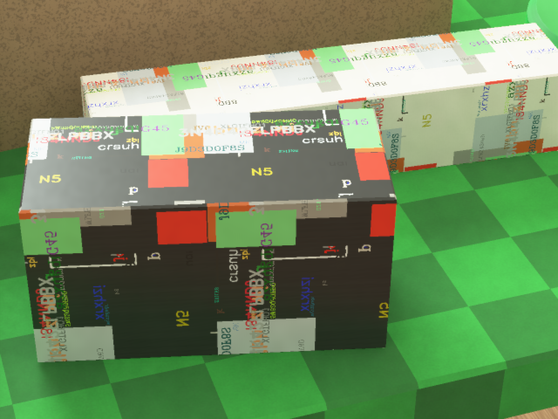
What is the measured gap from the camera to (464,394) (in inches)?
19.44

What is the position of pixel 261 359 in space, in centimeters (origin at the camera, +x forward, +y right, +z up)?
(49.3, -0.7, -5.4)

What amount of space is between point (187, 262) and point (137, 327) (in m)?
0.03

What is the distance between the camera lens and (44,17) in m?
0.57

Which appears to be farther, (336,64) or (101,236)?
(336,64)

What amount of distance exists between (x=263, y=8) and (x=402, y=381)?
0.21m

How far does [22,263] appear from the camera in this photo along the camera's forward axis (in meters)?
0.54

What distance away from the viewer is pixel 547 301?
521 mm

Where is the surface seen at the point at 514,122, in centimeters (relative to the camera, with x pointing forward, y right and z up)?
(58.9, 10.3, 3.8)

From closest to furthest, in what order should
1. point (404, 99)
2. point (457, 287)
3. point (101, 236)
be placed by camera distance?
point (101, 236), point (457, 287), point (404, 99)

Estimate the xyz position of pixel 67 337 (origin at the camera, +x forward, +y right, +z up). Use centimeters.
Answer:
(48.4, -7.5, -4.6)

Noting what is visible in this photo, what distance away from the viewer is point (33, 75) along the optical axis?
1.924ft

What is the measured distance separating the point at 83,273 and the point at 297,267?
0.07 m

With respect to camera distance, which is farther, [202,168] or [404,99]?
[404,99]

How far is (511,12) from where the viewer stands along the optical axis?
0.71 m

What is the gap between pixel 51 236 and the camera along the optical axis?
17.99 inches

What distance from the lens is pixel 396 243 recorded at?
21.65 inches

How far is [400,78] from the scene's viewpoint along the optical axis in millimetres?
576

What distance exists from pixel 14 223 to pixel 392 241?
0.568 feet

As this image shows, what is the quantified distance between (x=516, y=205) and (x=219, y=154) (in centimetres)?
15.4

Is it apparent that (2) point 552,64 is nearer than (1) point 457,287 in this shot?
No

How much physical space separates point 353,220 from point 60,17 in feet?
0.61

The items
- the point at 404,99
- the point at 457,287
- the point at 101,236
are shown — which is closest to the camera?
the point at 101,236
